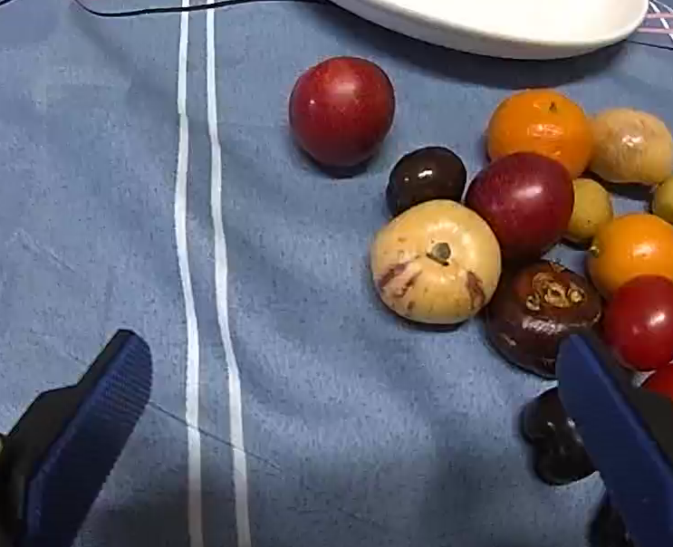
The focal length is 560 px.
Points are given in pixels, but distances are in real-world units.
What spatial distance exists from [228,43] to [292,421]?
0.178 m

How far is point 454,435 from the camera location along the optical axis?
6.58 inches

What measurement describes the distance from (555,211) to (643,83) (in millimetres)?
158

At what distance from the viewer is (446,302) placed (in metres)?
0.166

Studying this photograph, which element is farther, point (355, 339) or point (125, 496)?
point (355, 339)

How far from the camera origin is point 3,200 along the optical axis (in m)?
0.186

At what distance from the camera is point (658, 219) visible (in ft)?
0.593

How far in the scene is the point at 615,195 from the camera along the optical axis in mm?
223

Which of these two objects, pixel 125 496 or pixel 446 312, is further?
pixel 446 312

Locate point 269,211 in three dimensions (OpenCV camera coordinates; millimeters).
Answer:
(-24, -22, 198)

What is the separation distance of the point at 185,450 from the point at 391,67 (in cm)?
19.1

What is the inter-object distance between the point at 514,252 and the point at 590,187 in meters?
0.048

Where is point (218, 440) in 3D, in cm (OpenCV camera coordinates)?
(-3.5, 5.0, 15.8)

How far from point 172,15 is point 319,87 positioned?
4.60 inches

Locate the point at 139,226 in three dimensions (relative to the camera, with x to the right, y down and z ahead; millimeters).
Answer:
(-69, -15, 185)

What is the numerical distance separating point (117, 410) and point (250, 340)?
7.7 cm

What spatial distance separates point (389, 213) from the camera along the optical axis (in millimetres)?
207

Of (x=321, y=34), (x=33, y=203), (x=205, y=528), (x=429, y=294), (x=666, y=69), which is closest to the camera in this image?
(x=205, y=528)

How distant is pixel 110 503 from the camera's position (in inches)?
5.59

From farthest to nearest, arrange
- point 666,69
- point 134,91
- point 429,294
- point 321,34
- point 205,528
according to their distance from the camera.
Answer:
point 666,69
point 321,34
point 134,91
point 429,294
point 205,528

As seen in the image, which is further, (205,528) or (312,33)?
(312,33)

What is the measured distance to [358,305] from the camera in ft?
0.604

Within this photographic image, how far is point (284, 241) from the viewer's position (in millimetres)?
192
